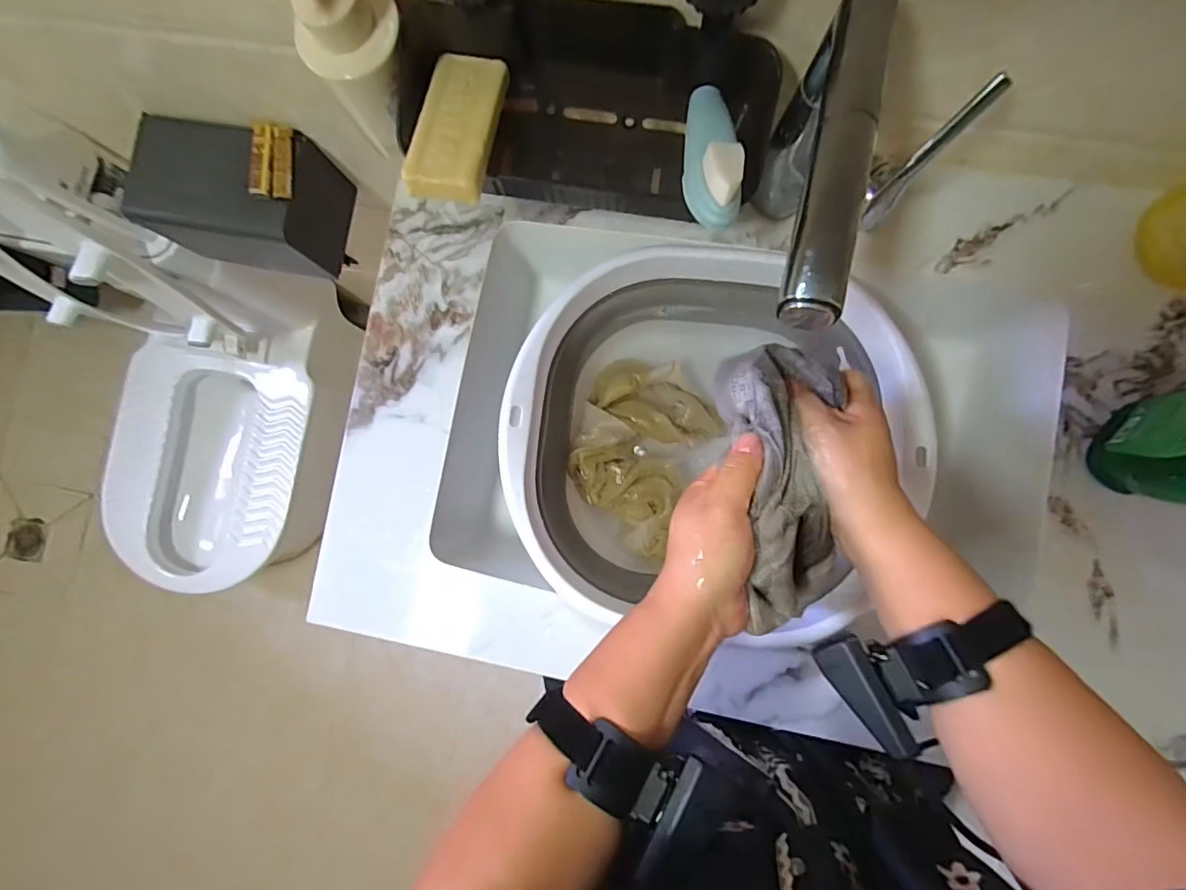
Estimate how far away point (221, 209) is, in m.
0.58
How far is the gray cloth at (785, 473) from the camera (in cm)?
35.2
